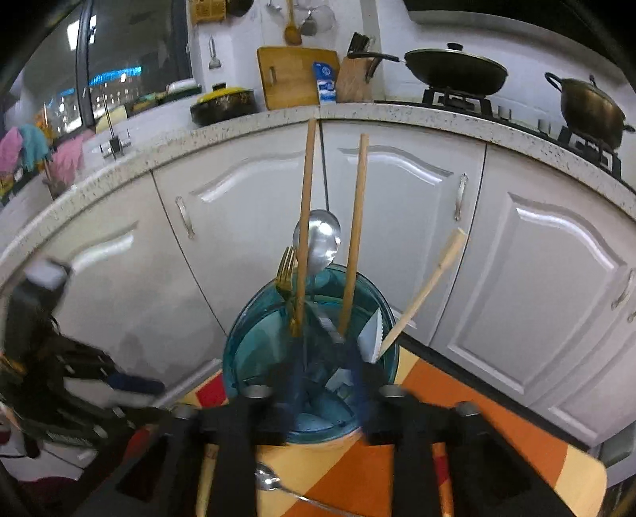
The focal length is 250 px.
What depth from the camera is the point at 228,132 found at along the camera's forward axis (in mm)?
418

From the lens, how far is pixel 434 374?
25.1 centimetres

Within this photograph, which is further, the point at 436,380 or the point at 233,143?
the point at 233,143

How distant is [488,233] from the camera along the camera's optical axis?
1.414 ft

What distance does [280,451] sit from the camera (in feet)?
0.668

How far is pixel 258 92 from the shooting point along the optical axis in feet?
2.332

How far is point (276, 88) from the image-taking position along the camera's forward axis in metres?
0.675

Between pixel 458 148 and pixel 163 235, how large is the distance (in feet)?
2.104

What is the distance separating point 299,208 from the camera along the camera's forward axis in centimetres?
70.4

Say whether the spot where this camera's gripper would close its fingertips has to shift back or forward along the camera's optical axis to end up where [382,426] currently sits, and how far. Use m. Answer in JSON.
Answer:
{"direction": "back", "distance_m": 0.061}

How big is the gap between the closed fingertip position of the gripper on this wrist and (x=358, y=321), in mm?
61

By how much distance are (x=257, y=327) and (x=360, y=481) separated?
177 mm

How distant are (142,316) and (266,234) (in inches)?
15.80

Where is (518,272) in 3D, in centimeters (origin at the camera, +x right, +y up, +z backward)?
(43.6, 2.2, -40.9)

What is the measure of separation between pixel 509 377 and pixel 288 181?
875 mm

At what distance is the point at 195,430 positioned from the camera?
64 millimetres

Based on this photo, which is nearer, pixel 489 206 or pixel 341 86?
pixel 489 206

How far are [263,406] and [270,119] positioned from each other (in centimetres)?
57.9

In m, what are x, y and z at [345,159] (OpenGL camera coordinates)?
(0.068, 0.337, -0.613)

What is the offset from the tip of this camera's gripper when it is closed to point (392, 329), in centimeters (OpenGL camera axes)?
(4.2, 0.8, -1.3)

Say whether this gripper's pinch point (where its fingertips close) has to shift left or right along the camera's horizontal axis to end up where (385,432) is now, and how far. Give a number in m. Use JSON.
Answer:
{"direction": "right", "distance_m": 0.020}

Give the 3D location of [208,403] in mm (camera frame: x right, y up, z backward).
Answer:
(-133, -144, -245)

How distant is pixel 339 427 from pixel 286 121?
0.610 metres

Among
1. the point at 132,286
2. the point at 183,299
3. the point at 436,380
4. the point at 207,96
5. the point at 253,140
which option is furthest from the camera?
the point at 207,96

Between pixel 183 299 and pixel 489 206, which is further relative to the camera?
pixel 183 299

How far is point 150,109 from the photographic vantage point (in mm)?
602

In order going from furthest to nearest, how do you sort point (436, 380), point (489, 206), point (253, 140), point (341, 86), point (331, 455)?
point (341, 86) > point (253, 140) > point (489, 206) > point (436, 380) > point (331, 455)
